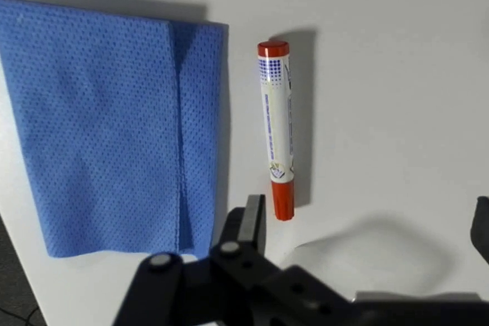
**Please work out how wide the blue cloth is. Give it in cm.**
13.0

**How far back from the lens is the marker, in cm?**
25.4

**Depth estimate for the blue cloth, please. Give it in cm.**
25.5

